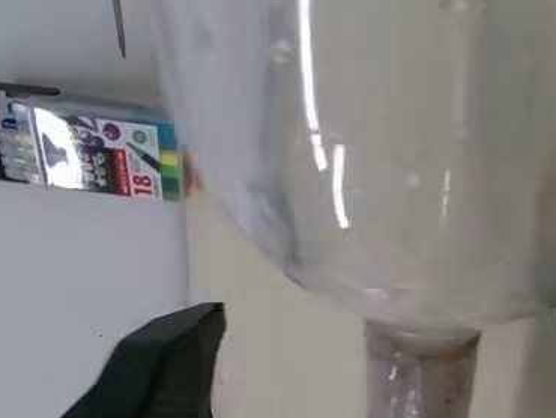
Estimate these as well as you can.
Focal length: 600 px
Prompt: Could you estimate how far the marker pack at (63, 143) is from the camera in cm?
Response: 46.3

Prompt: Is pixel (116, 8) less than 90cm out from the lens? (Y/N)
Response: Y

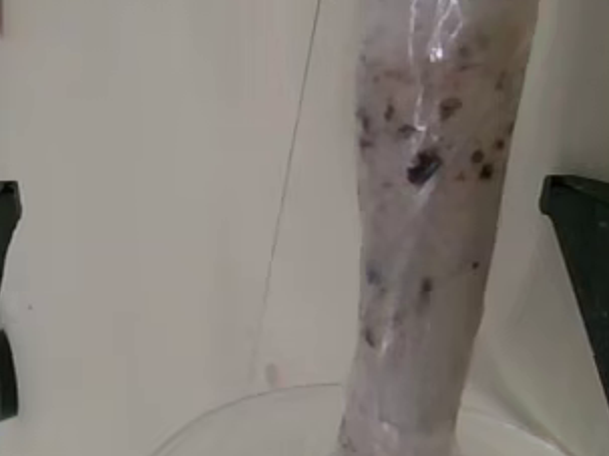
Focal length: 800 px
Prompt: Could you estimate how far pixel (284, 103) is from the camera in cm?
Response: 17.5

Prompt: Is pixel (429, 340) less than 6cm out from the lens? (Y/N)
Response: N

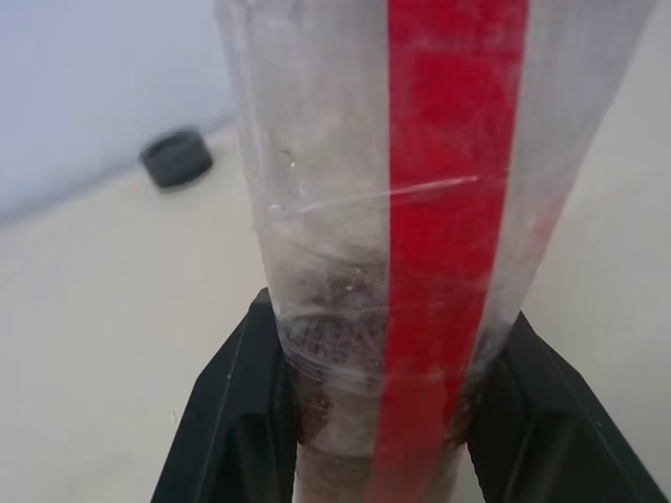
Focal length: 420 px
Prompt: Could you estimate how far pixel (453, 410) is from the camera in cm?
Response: 6.4

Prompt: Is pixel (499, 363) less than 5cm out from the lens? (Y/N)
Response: N

